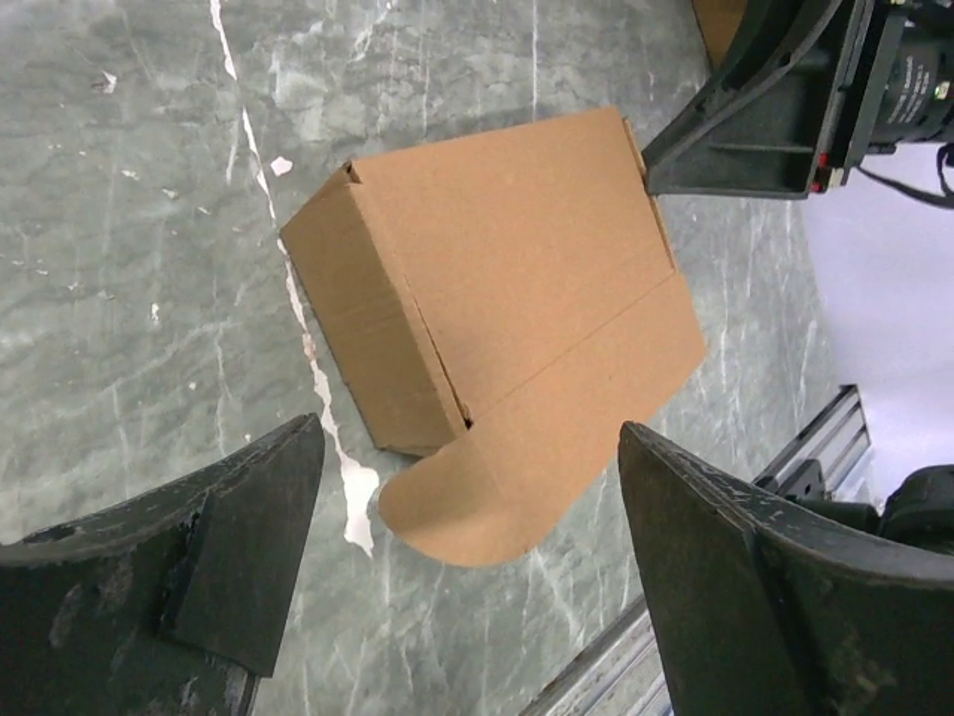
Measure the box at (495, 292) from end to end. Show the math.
Physical size ≈ 13.9 cm
Opposite edges: (442, 142), (570, 504)
Size in the image = sqrt((570 - 442)^2 + (504 - 142)^2) = 384 px
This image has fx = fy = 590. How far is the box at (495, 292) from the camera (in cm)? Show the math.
Depth = focal length * physical size / size in the image = 590 * 13.9 / 384 = 21.4 cm
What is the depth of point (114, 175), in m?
0.180
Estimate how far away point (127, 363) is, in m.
0.177
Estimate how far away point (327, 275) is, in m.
0.204
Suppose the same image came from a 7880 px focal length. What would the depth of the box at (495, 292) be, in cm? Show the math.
Depth = focal length * physical size / size in the image = 7880 * 13.9 / 384 = 285.2 cm
